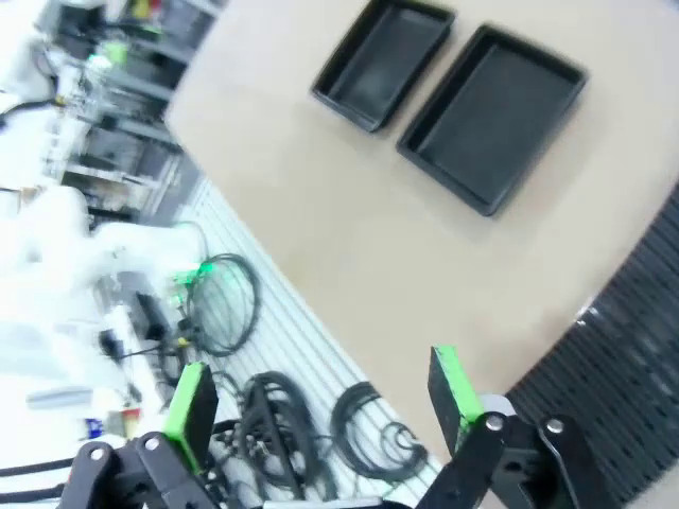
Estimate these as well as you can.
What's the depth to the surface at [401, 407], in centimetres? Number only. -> 41.2
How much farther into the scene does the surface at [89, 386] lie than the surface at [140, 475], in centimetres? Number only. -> 69.2
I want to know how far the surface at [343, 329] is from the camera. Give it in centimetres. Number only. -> 47.0
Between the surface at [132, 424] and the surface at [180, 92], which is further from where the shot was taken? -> surface at [132, 424]
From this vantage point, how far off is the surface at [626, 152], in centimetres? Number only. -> 28.9
